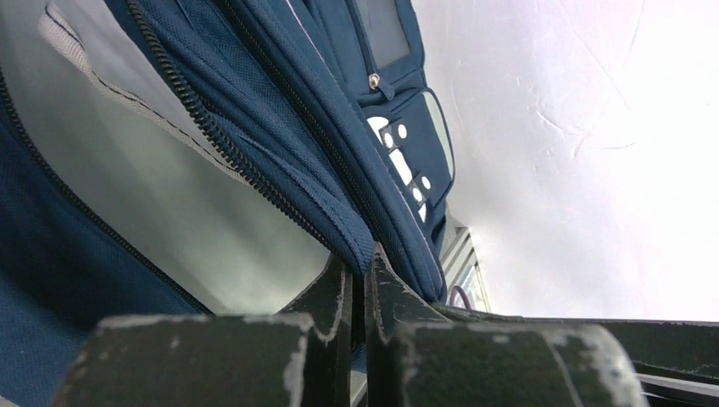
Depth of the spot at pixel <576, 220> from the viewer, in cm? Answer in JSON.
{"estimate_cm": 54.6}
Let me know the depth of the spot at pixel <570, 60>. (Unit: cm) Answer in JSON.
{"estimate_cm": 45.9}
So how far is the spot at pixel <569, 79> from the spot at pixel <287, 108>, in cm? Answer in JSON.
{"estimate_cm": 46.4}
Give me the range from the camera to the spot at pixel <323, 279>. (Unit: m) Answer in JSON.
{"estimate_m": 0.102}
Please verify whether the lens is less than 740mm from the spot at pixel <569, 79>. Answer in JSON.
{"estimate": true}
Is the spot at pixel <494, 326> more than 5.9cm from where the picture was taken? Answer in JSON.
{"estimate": false}
